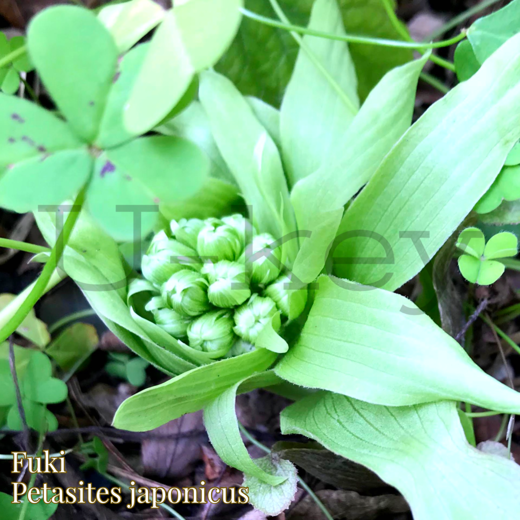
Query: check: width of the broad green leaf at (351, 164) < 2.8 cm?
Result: yes
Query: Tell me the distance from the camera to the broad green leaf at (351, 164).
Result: I'd say 13.9 cm.
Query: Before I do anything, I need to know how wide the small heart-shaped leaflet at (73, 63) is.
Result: 1.2 cm
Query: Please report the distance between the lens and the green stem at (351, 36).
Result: That's 14.4 cm.
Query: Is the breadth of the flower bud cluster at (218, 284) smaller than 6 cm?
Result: yes
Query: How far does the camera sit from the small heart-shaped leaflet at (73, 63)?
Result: Roughly 10.6 cm from the viewpoint.
